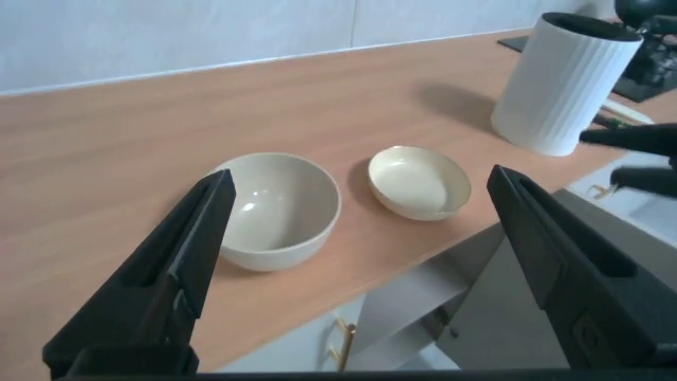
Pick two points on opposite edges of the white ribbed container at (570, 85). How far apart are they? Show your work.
Real size ≈ 13.0 cm
Opposite edges: (520, 60), (603, 102)
Apparent size = √((603 - 520)² + (102 - 60)²) = 93 px
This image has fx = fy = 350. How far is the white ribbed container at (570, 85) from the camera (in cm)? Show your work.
Distance from the camera = focal length × real size / apparent size = 350 × 13.0 / 93 = 48.9 cm
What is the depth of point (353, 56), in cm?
80.1
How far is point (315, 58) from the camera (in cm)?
76.4
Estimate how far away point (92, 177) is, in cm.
41.5
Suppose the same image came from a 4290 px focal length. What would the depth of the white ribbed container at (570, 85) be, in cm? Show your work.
Distance from the camera = focal length × real size / apparent size = 4290 × 13.0 / 93 = 599.7 cm
